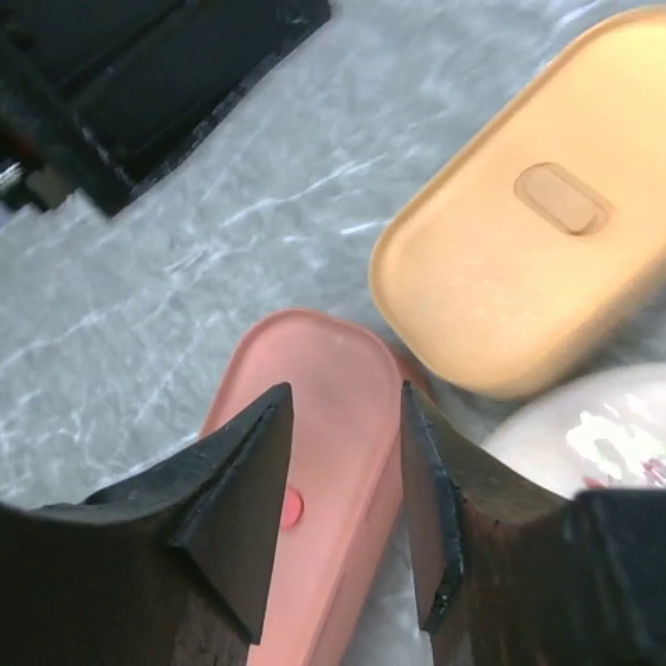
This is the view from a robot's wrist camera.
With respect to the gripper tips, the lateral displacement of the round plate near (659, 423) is 13.5 cm right.
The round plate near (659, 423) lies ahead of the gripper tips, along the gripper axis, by 4.0 cm.
